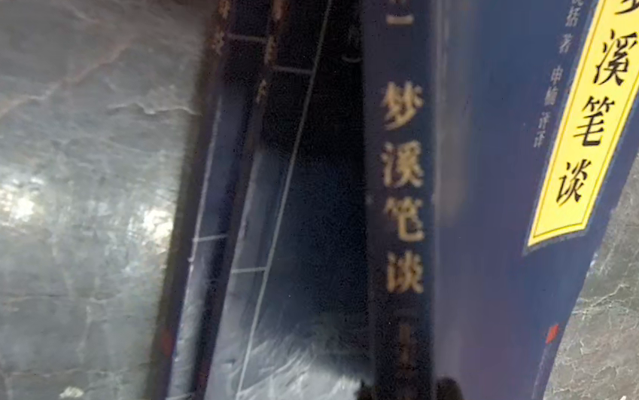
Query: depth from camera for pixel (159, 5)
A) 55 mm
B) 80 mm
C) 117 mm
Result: C
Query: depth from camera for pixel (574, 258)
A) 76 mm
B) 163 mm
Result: B
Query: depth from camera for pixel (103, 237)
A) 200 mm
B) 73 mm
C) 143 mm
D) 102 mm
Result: C
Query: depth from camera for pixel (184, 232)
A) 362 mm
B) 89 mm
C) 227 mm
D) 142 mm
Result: D
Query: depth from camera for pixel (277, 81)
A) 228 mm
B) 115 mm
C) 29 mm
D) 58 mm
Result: B
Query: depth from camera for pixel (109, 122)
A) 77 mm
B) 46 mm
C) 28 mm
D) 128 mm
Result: D
